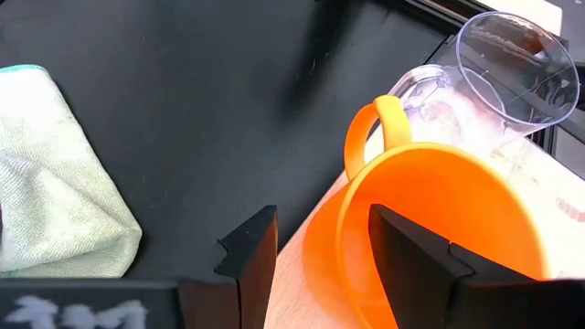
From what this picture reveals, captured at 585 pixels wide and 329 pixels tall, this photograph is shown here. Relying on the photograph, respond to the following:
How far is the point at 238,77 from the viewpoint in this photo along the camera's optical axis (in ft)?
1.250

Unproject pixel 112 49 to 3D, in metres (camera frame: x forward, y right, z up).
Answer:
(0.364, -0.224, 0.145)

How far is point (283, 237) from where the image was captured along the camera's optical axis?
0.330 meters

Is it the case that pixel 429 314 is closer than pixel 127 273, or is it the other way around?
pixel 429 314

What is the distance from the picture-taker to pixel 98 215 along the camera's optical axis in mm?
268

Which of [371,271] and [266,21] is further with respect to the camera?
[266,21]

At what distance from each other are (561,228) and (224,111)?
0.341 metres

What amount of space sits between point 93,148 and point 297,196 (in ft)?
0.764

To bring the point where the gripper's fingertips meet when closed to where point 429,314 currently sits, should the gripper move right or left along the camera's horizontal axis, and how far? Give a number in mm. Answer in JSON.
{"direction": "right", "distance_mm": 21}

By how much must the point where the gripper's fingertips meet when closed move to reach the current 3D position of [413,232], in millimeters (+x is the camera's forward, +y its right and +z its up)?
(-29, 22, 1)

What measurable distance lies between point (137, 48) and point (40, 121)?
0.453ft

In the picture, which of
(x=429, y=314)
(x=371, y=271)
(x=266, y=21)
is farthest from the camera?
(x=266, y=21)

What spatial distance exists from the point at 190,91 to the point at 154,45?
0.082m

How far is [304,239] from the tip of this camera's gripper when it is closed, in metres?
0.074

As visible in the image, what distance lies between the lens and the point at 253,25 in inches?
16.11

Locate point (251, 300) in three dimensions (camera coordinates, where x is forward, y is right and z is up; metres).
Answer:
(0.069, -0.010, -0.031)

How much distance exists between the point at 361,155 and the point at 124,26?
1.211 ft

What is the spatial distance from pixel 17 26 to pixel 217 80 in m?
0.241

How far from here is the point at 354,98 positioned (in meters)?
0.401

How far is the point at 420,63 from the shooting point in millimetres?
439

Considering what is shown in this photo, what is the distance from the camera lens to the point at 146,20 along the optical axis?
0.384 metres

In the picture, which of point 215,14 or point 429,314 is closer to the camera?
point 429,314

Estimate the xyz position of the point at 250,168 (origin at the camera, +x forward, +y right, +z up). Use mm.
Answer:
(347, -50, -2)

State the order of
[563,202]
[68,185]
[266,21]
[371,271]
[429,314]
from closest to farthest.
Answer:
[429,314] < [371,271] < [563,202] < [68,185] < [266,21]

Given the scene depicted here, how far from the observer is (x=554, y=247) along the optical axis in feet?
0.712

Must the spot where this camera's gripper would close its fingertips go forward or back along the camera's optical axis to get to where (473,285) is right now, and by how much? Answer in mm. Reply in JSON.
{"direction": "back", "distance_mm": 55}

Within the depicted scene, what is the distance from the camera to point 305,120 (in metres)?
0.379
